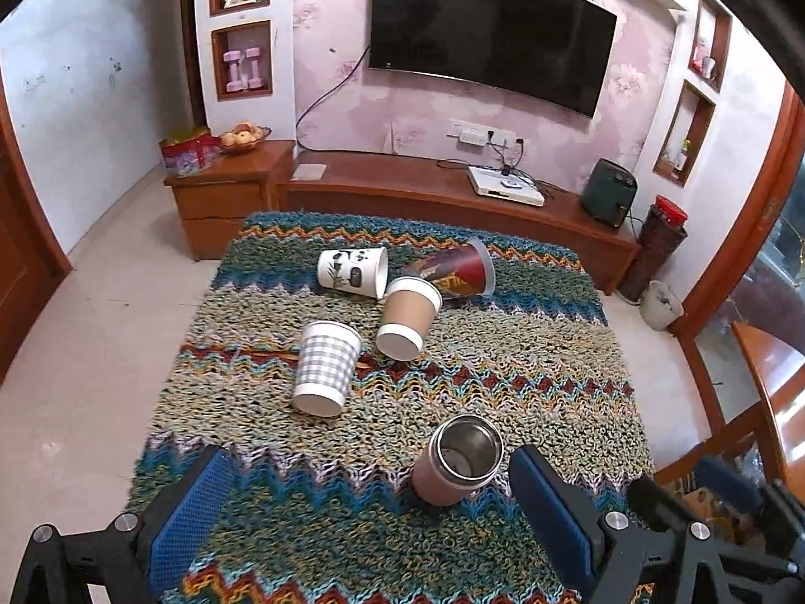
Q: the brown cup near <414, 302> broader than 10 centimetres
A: no
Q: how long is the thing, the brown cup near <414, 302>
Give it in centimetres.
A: about 10.1 centimetres
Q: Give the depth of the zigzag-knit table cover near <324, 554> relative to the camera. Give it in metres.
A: about 0.286 metres
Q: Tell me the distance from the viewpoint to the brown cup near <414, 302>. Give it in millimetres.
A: about 393 millimetres
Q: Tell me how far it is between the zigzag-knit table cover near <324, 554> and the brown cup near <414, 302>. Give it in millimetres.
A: about 288 millimetres
